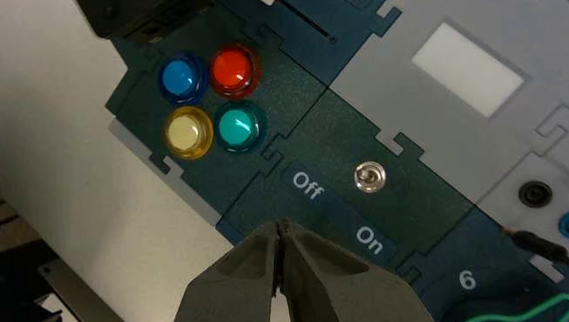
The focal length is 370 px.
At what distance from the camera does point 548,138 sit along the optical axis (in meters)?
0.193

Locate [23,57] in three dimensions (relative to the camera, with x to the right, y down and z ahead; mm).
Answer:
(-258, -102, 344)

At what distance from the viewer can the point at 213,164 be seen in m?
0.227

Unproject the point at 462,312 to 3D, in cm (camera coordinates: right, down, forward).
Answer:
(9.0, 7.8, 19.4)

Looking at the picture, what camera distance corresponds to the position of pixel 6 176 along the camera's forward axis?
1.175 ft

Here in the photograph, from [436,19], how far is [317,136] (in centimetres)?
8.5

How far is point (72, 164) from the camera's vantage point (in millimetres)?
339

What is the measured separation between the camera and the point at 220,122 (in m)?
0.215

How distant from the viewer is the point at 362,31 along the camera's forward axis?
0.678 ft

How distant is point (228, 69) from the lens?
0.696 ft

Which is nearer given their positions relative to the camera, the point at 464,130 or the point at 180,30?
the point at 464,130

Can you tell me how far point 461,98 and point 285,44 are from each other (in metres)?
0.098

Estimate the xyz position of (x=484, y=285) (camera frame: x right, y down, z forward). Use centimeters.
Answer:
(10.4, 6.5, 20.1)

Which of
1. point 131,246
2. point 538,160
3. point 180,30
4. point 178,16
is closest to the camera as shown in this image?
point 178,16

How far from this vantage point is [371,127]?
20.8 centimetres

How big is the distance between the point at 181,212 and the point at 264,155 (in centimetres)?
13.5

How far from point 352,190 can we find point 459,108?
0.069 m

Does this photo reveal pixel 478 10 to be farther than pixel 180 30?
No

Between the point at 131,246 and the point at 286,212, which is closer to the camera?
the point at 286,212

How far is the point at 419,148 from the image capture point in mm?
204

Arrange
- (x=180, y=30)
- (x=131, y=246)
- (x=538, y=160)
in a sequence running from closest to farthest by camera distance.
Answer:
(x=538, y=160) → (x=180, y=30) → (x=131, y=246)

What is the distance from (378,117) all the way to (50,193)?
1.056 ft

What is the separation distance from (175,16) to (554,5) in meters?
0.178
